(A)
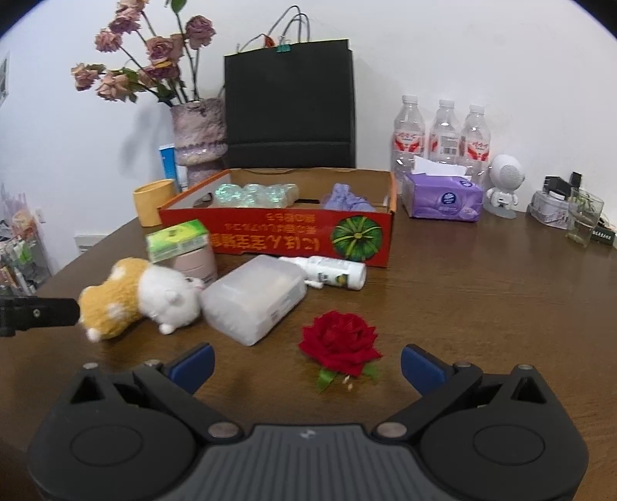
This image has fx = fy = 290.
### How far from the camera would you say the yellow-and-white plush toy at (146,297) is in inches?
About 9.7 inches

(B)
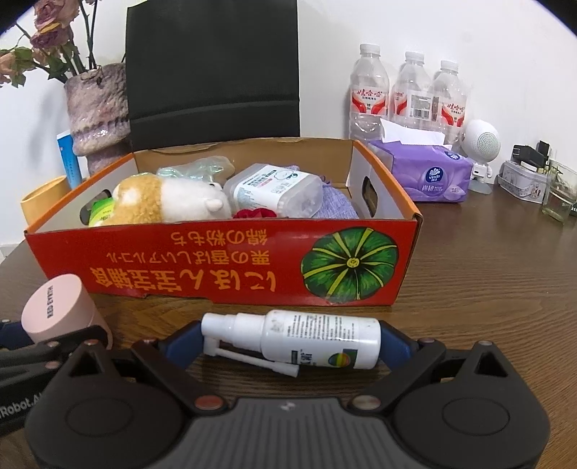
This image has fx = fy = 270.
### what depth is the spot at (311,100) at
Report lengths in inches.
About 15.8 inches

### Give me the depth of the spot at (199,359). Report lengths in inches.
About 5.9 inches

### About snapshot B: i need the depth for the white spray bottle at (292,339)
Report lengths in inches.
About 4.7 inches

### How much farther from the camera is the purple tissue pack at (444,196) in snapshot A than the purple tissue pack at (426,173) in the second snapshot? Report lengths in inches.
5.6 inches

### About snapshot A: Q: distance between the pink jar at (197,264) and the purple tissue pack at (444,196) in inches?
About 16.0 inches

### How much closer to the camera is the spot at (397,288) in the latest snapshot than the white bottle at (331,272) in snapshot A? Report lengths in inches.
5.0 inches

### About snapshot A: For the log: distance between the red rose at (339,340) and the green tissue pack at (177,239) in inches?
About 7.7 inches

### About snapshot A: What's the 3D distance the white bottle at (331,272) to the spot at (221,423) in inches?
About 9.8 inches

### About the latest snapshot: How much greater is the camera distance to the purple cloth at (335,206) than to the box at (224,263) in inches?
About 3.6 inches

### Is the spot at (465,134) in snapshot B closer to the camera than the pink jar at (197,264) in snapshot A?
No

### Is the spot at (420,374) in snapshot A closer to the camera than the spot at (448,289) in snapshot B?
Yes

